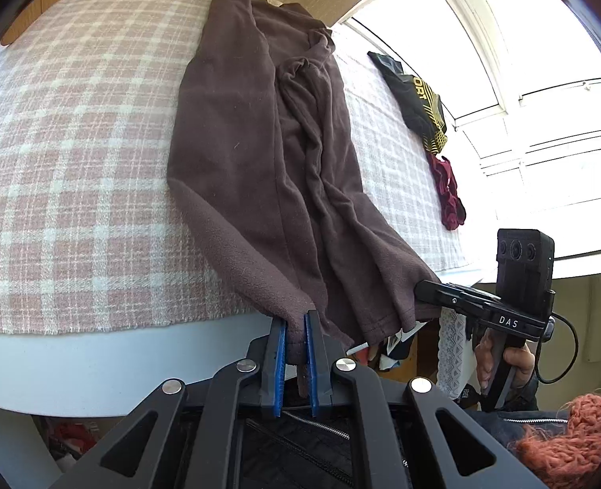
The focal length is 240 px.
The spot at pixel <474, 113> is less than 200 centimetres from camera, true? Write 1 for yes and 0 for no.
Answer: 1
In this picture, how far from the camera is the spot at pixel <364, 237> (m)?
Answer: 0.206 metres
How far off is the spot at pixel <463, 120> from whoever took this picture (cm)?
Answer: 76.4 centimetres
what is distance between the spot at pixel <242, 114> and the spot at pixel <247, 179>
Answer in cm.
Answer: 5.8 centimetres
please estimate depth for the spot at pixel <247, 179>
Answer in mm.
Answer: 182 millimetres
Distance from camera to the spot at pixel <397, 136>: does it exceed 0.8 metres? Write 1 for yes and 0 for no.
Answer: 0
